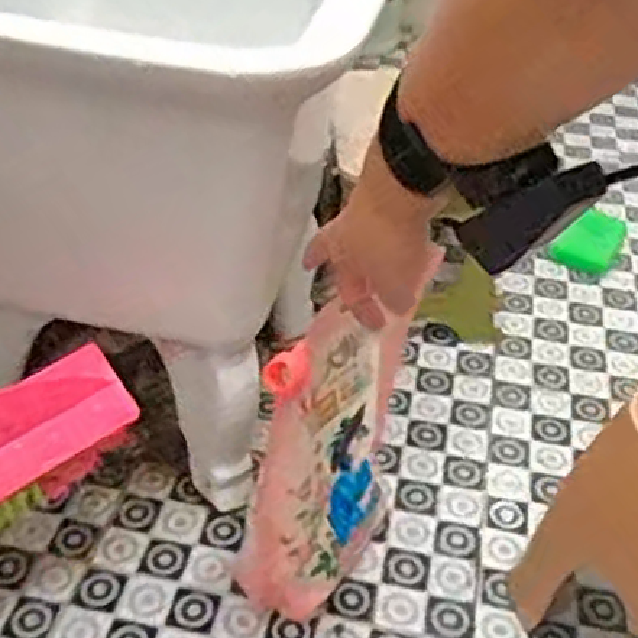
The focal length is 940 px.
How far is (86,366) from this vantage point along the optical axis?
0.66 meters

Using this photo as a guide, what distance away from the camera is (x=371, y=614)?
0.73 metres

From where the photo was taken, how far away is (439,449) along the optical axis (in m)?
0.87

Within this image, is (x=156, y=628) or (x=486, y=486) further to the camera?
(x=486, y=486)

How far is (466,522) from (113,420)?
1.056ft

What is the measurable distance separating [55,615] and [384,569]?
0.25 metres

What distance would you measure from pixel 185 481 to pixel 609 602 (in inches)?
13.94

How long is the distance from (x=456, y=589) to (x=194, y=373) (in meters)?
0.26

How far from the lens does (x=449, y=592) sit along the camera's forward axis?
0.75 meters

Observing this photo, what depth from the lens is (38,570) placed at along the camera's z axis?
2.454 ft

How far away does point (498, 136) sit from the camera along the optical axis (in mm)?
378

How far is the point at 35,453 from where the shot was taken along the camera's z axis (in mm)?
624

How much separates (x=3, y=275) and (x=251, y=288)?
0.19m

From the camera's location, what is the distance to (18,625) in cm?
71.1

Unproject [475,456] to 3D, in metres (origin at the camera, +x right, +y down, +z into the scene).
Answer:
(0.140, 0.122, 0.862)

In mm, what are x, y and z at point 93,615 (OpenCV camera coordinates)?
(-168, 219, 721)

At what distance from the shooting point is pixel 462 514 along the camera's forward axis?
2.670ft

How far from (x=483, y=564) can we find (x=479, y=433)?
0.15 m

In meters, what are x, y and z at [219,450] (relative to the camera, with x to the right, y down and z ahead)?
(-0.081, 0.105, 0.770)

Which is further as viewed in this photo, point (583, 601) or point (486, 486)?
point (486, 486)
